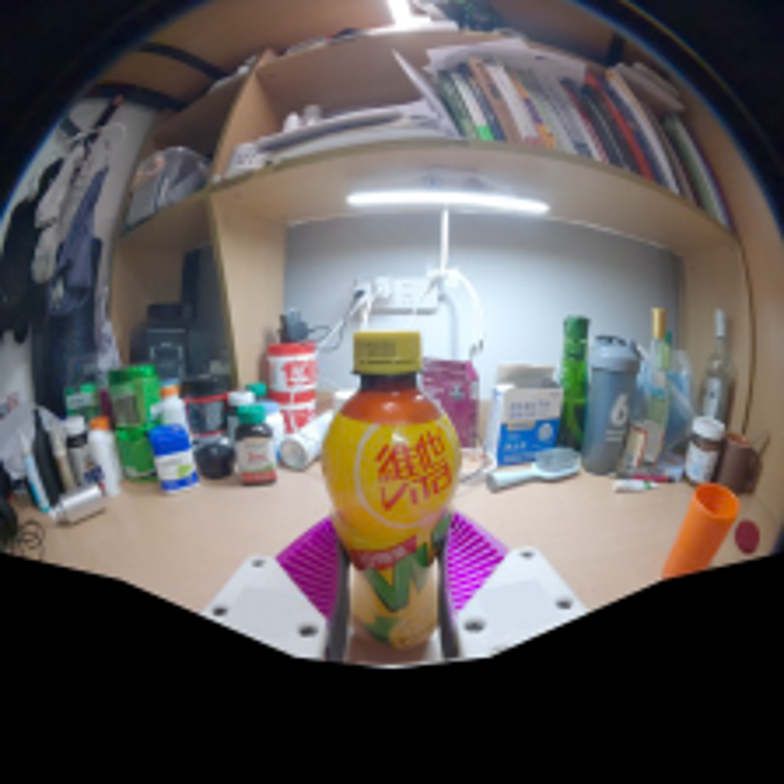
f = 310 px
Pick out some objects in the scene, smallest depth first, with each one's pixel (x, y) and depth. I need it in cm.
1. gray shaker bottle: [614, 358]; 36.6 cm
2. blue and white box: [526, 400]; 44.8 cm
3. green glass bottle: [575, 330]; 45.7 cm

